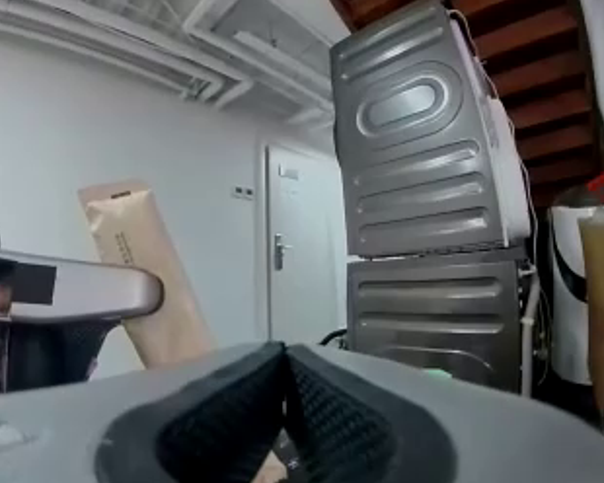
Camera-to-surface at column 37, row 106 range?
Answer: approximately 1.29 metres
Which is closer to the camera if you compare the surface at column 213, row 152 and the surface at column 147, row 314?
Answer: the surface at column 147, row 314
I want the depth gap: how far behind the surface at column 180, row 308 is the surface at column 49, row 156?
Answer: approximately 1.21 metres
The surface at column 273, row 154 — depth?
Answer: approximately 2.75 metres
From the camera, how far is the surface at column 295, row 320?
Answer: approximately 2.82 metres
